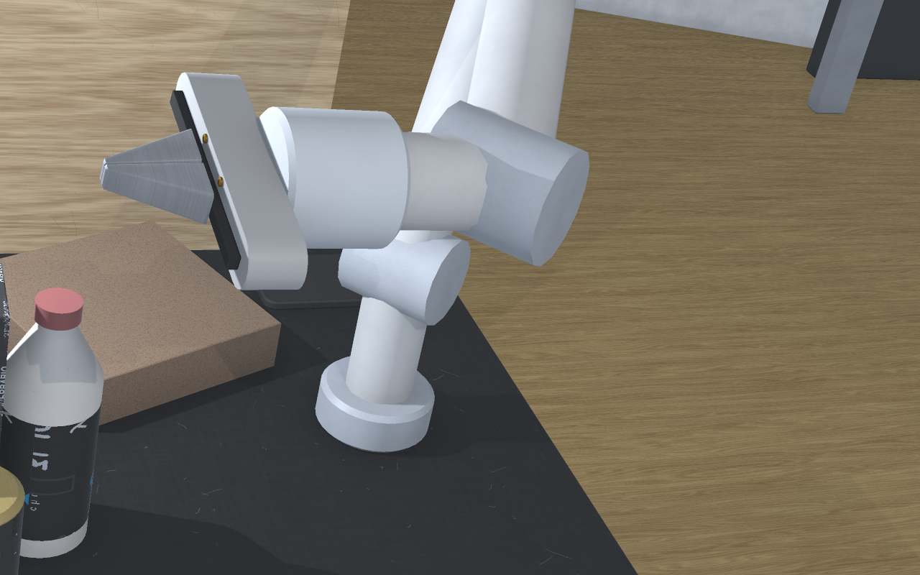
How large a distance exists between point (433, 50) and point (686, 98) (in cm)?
54.4

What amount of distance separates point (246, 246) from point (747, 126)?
2838 mm

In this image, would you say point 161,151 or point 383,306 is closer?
point 161,151

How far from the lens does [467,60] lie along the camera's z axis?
1221 millimetres

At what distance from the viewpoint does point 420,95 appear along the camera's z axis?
335.8 centimetres

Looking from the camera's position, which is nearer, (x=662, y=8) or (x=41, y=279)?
(x=41, y=279)

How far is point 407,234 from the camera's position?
4.116ft

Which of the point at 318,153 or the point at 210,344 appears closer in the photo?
the point at 318,153

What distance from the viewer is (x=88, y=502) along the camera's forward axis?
45.74 inches

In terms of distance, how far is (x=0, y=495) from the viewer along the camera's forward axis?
1011 millimetres

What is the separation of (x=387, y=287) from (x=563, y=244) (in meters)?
1.713

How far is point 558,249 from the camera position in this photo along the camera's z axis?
2936 millimetres

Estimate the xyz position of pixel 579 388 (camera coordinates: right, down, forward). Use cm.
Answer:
(18.0, 15.2, 257.7)

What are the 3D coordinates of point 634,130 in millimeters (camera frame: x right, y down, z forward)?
(349, -314, 3420)

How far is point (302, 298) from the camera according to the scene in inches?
58.22

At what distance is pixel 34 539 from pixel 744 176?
7.820 ft

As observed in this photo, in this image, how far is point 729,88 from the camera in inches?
145.91
